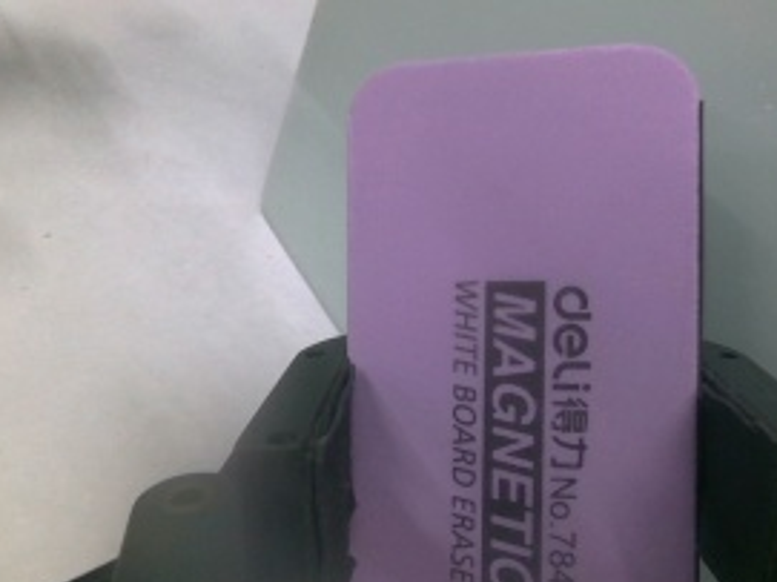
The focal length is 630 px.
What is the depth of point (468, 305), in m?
0.079
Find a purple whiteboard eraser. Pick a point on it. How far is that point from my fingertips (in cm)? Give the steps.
Where the fingertips would meet: at (507, 380), depth ≈ 11.2 cm
Purple whiteboard eraser: at (523, 153), depth ≈ 7.9 cm
Forward = object depth − fingertip depth = 7.9 − 11.2 = -3.3 cm
Right of the fingertips ≈ 0.0 cm
Down from the fingertips ≈ -3.1 cm
Distance = √(forward² + right² + down²) = √((-3.3)² + 0.0² + (-3.1)²) = 4.5 cm
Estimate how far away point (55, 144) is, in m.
0.249
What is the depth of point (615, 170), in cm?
7.7
